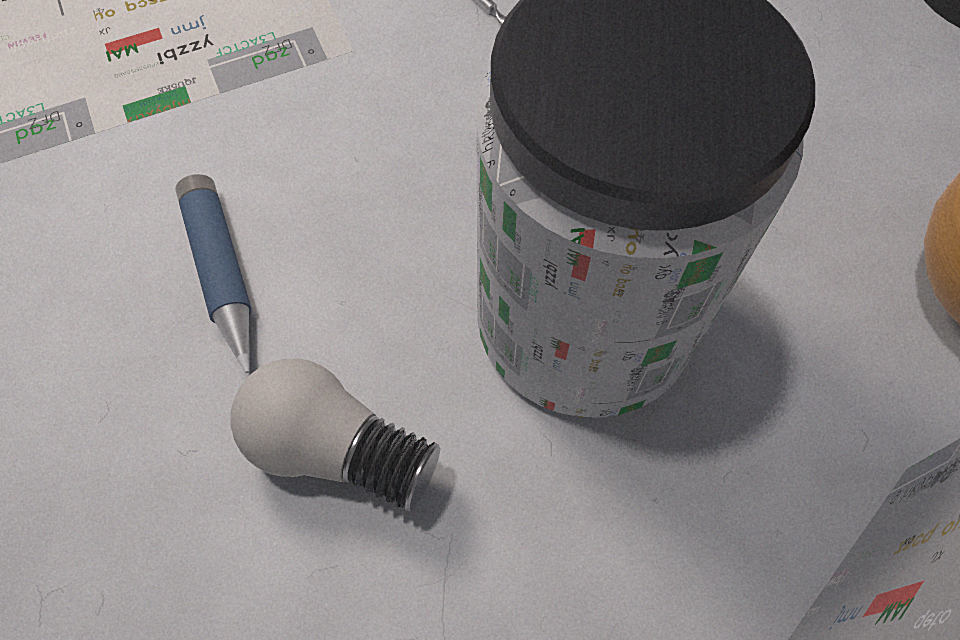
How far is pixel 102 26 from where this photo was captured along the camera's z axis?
0.40 meters

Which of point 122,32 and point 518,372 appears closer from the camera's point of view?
point 518,372

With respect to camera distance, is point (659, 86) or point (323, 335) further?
point (323, 335)

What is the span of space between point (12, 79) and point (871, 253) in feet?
1.31

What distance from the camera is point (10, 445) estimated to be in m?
0.31

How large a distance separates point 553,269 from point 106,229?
22.5cm

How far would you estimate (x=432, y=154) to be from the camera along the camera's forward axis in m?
0.37

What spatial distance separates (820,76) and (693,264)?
236 mm

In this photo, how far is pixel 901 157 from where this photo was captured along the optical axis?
1.199 feet

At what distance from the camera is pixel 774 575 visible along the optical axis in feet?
0.94

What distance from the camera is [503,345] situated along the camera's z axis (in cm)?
28.6

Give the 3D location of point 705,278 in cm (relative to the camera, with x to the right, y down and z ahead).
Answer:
(6.0, -1.1, 21.5)

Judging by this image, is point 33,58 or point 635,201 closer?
point 635,201

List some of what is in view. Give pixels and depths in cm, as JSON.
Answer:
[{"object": "bulb", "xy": [326, 433], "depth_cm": 27.1}, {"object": "marker", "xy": [216, 262], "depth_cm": 32.2}]

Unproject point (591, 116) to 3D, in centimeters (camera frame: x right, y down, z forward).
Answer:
(2.7, -4.8, 19.3)

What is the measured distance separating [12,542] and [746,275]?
11.82 inches

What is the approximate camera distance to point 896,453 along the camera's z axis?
0.30 metres

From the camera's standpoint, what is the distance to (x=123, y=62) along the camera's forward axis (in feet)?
1.28
